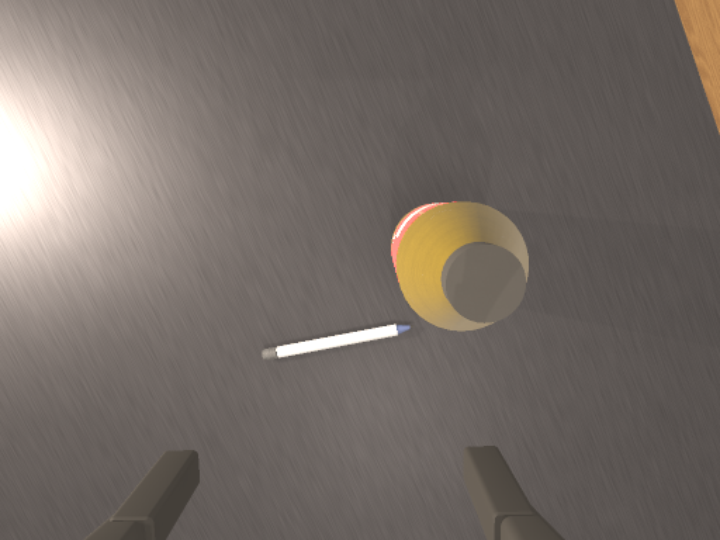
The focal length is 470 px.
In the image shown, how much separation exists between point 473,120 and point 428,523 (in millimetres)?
303

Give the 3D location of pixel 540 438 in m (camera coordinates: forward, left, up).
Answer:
(0.347, -0.135, -0.125)

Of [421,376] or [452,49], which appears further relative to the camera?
[421,376]

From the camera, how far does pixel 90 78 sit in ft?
1.06

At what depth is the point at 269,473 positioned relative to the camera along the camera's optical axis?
359 mm

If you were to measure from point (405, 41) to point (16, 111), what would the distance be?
278 mm

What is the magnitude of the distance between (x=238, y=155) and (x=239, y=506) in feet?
0.88

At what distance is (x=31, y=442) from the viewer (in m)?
0.36

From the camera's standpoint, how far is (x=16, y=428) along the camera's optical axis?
36.3 centimetres

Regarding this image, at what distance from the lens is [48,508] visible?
37.1 cm

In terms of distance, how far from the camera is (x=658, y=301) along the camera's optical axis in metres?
0.33

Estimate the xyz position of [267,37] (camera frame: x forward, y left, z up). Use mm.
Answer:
(316, 63, 158)

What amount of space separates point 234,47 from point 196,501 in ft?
1.11

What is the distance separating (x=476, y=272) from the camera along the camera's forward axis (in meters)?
0.17

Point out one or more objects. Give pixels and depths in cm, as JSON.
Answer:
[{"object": "bottle", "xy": [467, 272], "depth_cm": 17.5}, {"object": "pen", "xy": [333, 341], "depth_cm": 33.5}]

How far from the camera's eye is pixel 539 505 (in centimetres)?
35.4

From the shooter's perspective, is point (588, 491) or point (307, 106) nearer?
point (307, 106)
